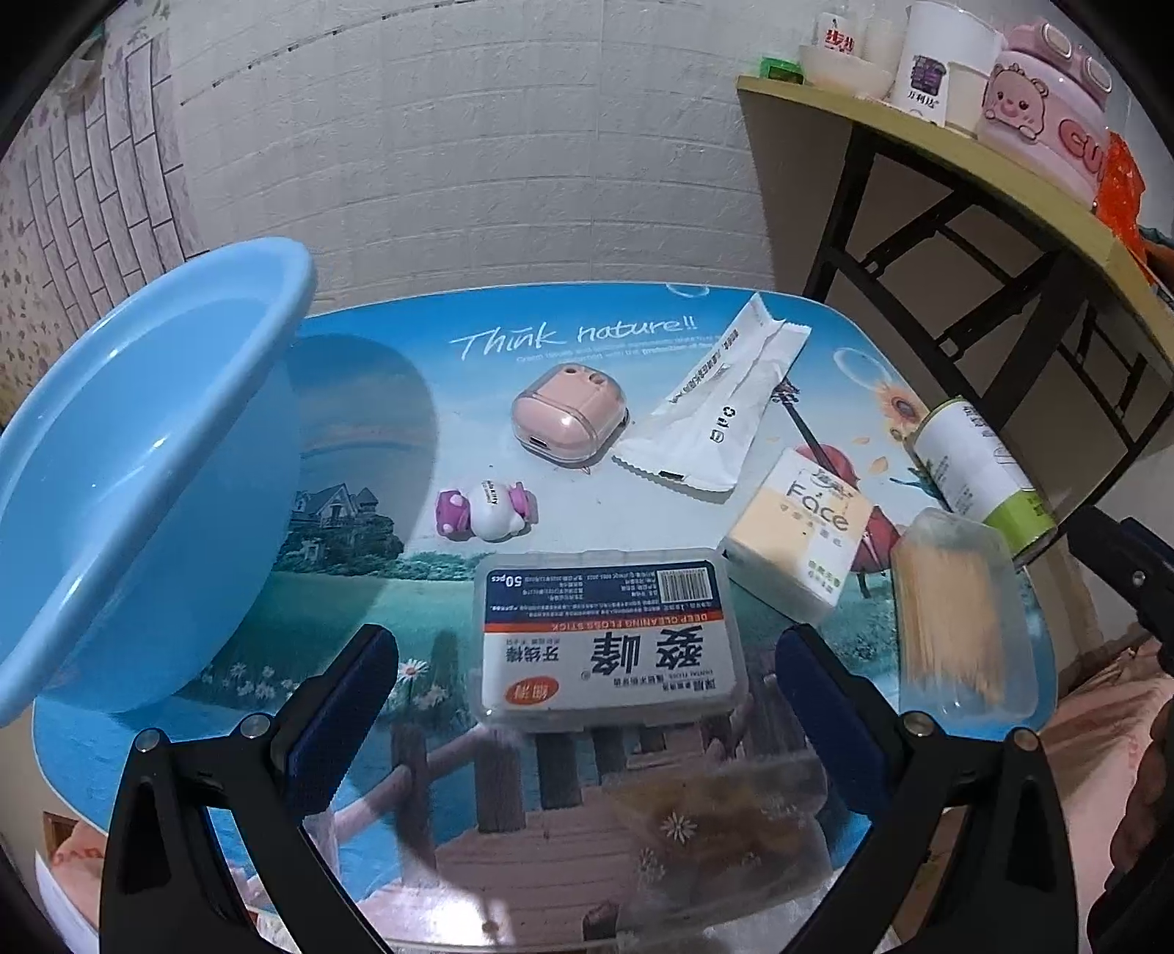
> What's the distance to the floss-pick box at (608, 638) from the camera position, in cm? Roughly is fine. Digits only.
12
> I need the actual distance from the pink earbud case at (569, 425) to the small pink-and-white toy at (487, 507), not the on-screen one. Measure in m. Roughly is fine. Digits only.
0.05
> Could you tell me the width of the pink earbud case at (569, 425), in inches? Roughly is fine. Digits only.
2
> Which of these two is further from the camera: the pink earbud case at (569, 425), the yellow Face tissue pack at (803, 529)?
pink earbud case
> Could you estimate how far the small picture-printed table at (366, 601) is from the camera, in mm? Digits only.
150
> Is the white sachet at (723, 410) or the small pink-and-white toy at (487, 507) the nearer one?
small pink-and-white toy
